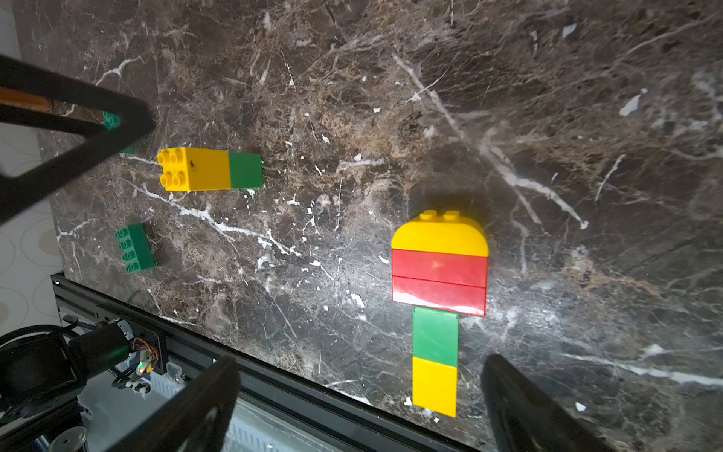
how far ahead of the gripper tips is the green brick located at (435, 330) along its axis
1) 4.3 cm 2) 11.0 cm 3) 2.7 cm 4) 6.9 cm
4
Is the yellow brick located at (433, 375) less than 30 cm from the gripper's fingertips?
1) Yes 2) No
1
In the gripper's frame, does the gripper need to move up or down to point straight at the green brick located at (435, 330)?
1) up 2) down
2
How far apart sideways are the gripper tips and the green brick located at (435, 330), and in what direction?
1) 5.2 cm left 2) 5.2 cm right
2
